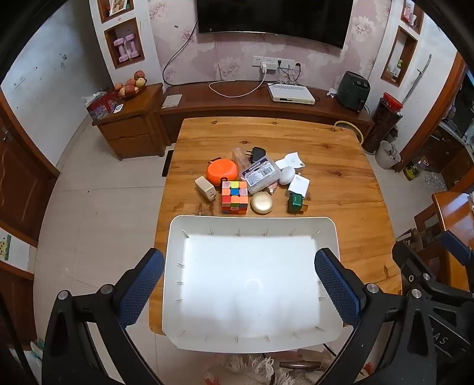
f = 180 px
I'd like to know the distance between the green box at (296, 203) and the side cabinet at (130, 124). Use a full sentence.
In the real scene, the green box at (296, 203) and the side cabinet at (130, 124) are separated by 119.2 cm, point to point.
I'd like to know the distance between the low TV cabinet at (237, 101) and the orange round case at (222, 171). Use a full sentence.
In the real scene, the low TV cabinet at (237, 101) and the orange round case at (222, 171) are separated by 92.1 cm, point to point.
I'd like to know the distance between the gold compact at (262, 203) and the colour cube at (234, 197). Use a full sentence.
In the real scene, the gold compact at (262, 203) and the colour cube at (234, 197) are separated by 7.5 cm, point to point.
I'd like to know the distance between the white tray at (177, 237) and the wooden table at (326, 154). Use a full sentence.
In the real scene, the white tray at (177, 237) and the wooden table at (326, 154) are separated by 48.3 cm, point to point.
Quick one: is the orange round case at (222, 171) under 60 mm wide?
no
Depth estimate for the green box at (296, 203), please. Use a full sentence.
Seen from the camera, the green box at (296, 203) lies at a depth of 39.2 cm.
